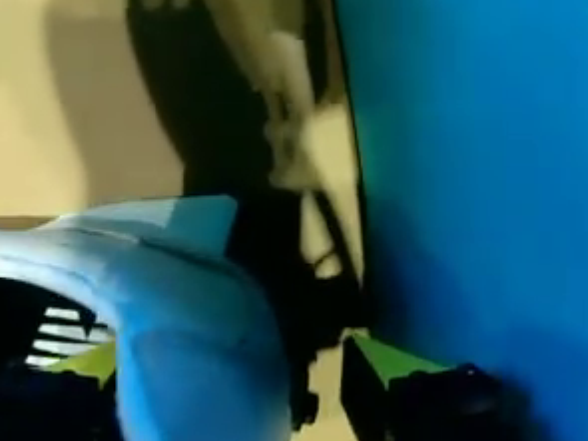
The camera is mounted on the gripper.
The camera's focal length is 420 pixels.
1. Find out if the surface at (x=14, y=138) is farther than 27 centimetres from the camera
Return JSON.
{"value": false}
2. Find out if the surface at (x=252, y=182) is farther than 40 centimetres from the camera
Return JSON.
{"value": false}
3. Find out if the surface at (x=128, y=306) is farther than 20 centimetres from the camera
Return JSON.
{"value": false}
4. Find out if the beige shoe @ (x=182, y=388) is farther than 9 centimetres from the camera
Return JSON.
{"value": false}
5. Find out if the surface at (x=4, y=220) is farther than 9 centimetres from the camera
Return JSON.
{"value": true}
